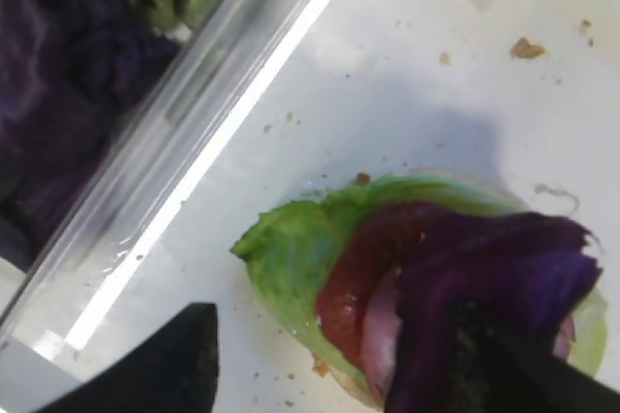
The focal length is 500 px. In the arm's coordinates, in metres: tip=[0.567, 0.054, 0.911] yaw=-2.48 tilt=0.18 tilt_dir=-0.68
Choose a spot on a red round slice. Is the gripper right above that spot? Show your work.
Red round slice: at (392, 231)
Where the gripper would land: (337, 284)
Error right in the picture ≈ 0.017 m
Error up in the picture ≈ 0.017 m
Picture right, in the arm's axes = (cos(yaw), sin(yaw)) = (cos(-2.48), sin(-2.48)) = (-0.789, -0.614)
Picture up, in the arm's axes = (-sin(yaw), cos(yaw)) = (0.614, -0.789)
Move = error right · picture right + error up · picture up = 0.017 · (-0.789, -0.614) + 0.017 · (0.614, -0.789) = (-0.003, -0.024) m
Target = tip + move = (0.567, 0.054) + (-0.003, -0.024) = (0.564, 0.030) m
Length of the move = √((-0.003)² + (-0.024)²) = 0.024 m
Lined up (within 0.02 m)? 0.024 ≥ 0.02, so no
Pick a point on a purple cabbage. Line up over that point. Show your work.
Purple cabbage: at (520, 265)
Where the gripper would land: (337, 284)
Error right in the picture ≈ 0.044 m
Error up in the picture ≈ 0.017 m
Picture right, in the arm's axes = (cos(yaw), sin(yaw)) = (cos(-2.48), sin(-2.48)) = (-0.789, -0.614)
Picture up, in the arm's axes = (-sin(yaw), cos(yaw)) = (0.614, -0.789)
Move = error right · picture right + error up · picture up = 0.044 · (-0.789, -0.614) + 0.017 · (0.614, -0.789) = (-0.024, -0.040) m
Target = tip + move = (0.567, 0.054) + (-0.024, -0.040) = (0.543, 0.014) m
Length of the move = √((-0.024)² + (-0.040)²) = 0.047 m
Lined up already (within 0.02 m)? 0.047 ≥ 0.02, so no
